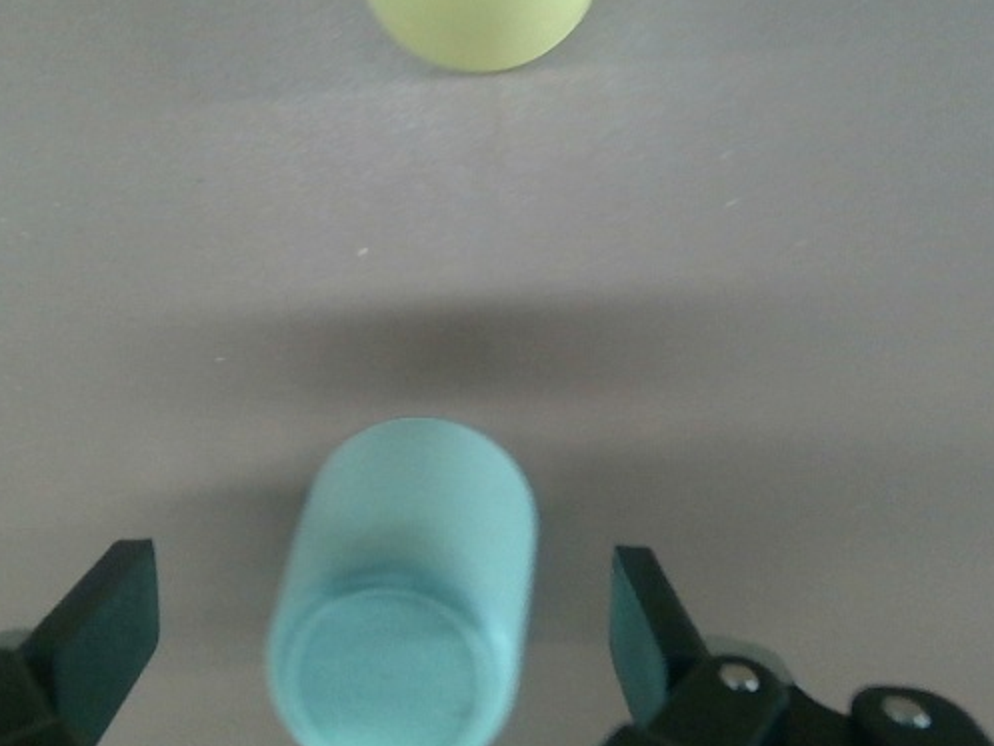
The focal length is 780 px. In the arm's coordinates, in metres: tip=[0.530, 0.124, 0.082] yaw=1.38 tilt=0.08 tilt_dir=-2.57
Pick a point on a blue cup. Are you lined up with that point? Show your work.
Blue cup: at (401, 619)
Going straight down, the gripper lands at: (397, 543)
Gap right in the image ≈ 0.001 m
Gap up in the image ≈ -0.014 m
Image right, in the arm's axes = (cos(yaw), sin(yaw)) = (cos(1.38), sin(1.38)) = (0.190, 0.982)
Image up, in the arm's axes = (-sin(yaw), cos(yaw)) = (-0.982, 0.190)
Move = gap right × image right + gap up × image up = 0.001 × (0.190, 0.982) + (-0.014) × (-0.982, 0.190) = (0.014, -0.002) m
New position = tip + move = (0.530, 0.124) + (0.014, -0.002) = (0.544, 0.122) m
Length of the move = √(0.014² + (-0.002)²) = 0.014 m
Lined up (within 0.02 m)? 0.014 < 0.02, so yes
